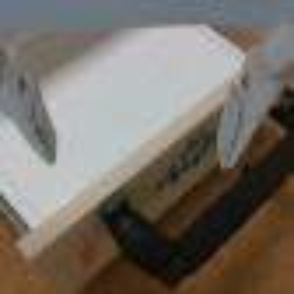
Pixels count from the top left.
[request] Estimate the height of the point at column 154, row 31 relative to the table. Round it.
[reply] 4 in.
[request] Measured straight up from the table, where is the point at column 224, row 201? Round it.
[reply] 6 in.
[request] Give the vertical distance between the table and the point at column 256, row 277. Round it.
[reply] 0 in.
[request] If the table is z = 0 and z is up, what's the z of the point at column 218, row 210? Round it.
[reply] 6 in.
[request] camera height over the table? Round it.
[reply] 17 in.
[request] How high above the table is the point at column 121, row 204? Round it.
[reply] 7 in.
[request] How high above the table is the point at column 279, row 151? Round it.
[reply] 6 in.
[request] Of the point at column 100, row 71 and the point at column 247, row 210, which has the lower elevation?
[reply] The point at column 100, row 71.
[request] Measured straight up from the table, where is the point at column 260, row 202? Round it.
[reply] 6 in.
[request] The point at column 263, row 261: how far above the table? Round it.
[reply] 0 in.
